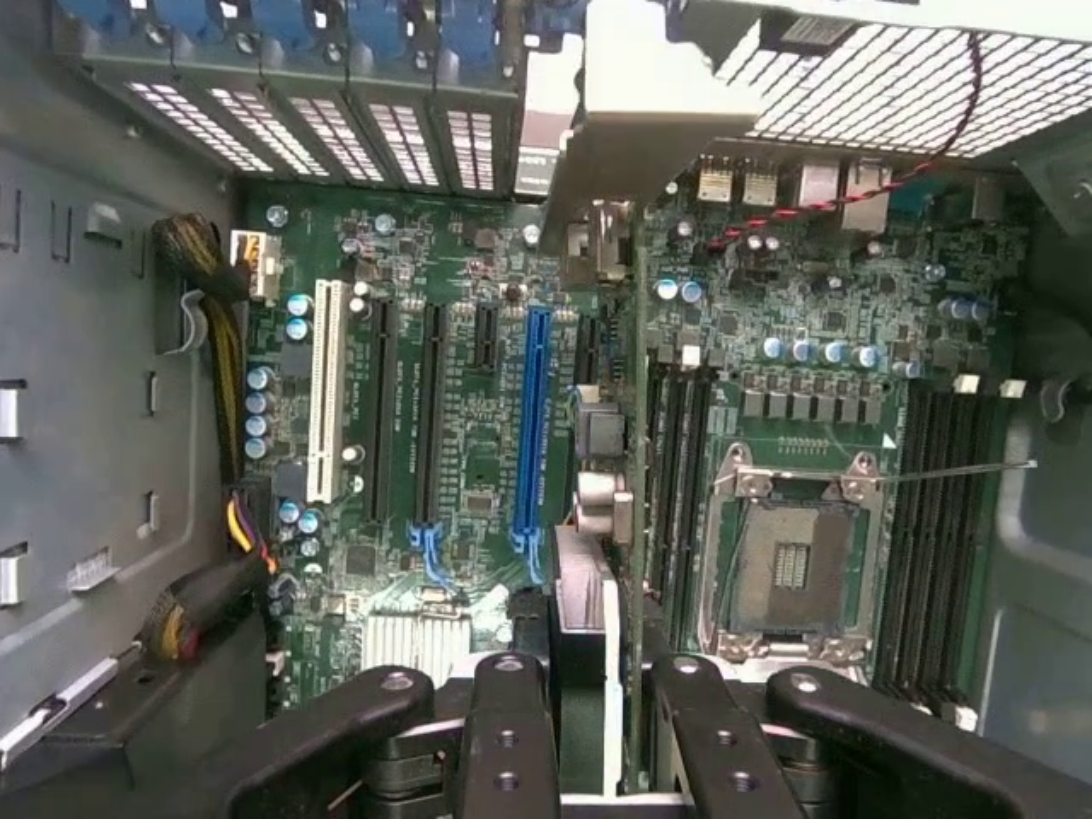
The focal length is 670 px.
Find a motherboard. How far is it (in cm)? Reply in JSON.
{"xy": [422, 348], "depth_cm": 26.8}
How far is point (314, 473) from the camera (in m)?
0.259
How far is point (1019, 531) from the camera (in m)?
0.284
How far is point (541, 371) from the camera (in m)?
0.271
